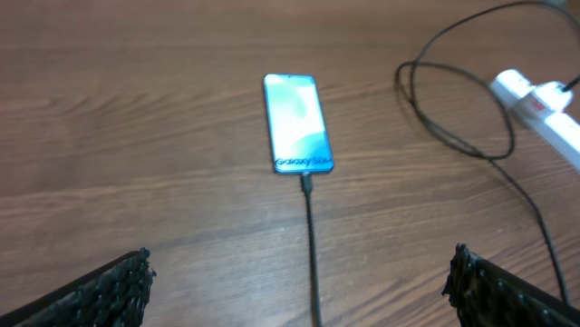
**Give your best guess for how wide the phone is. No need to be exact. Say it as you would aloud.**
three inches

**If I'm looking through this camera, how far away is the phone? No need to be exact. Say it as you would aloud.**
fifteen inches

